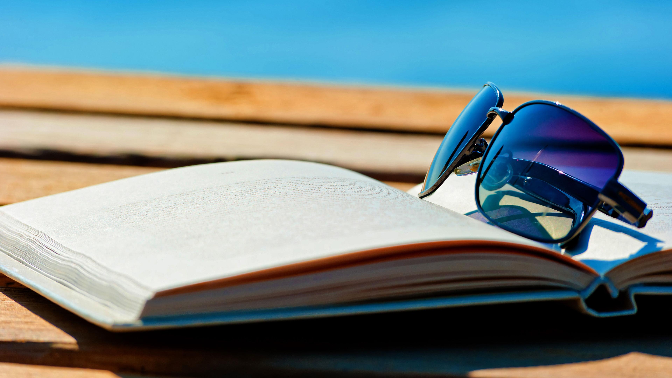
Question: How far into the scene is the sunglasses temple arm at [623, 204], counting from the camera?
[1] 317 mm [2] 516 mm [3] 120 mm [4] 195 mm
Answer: 1

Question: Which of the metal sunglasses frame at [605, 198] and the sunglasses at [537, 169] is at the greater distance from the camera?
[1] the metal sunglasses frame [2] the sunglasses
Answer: 2

